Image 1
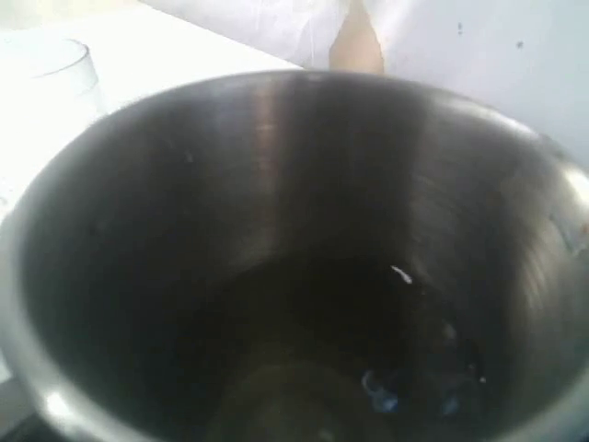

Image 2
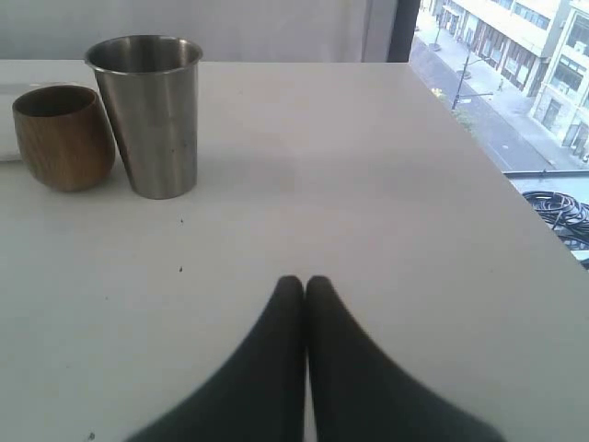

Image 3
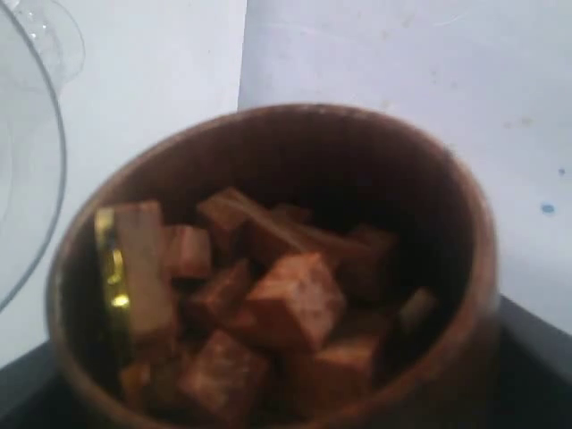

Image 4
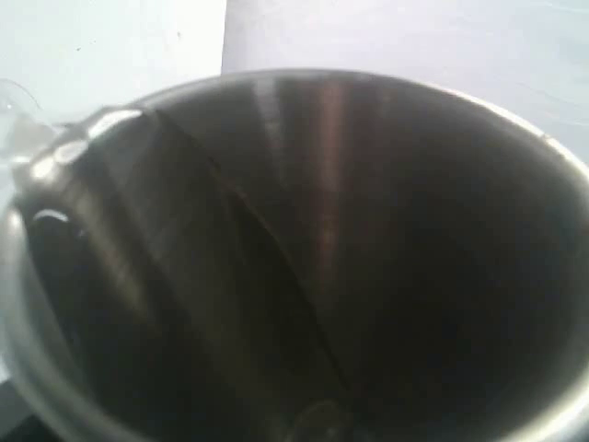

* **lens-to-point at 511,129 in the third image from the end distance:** 2.028 meters.
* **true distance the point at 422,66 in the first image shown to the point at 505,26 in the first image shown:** 0.113 meters.
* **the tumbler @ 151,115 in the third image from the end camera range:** 0.350 meters.
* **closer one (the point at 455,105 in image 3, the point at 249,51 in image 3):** The point at 455,105 in image 3.
